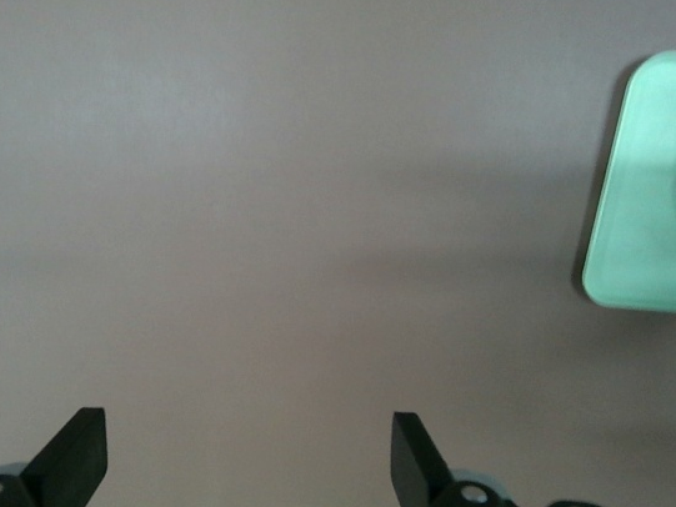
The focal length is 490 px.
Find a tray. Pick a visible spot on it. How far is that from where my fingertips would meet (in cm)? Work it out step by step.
Where the fingertips would meet: pixel (249, 439), depth ≈ 16.4 cm
Tray: pixel (636, 200), depth ≈ 51.9 cm
Forward = object depth − fingertip depth = 51.9 − 16.4 = 35.5 cm
Right of the fingertips ≈ 39.6 cm
Down from the fingertips ≈ -12.3 cm
Straight-line distance = √(forward² + right² + down²) = √(35.5² + 39.6² + (-12.3)²) = 54.6 cm
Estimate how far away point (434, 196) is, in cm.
53.2
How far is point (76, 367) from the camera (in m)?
0.607
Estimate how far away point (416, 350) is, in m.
0.575
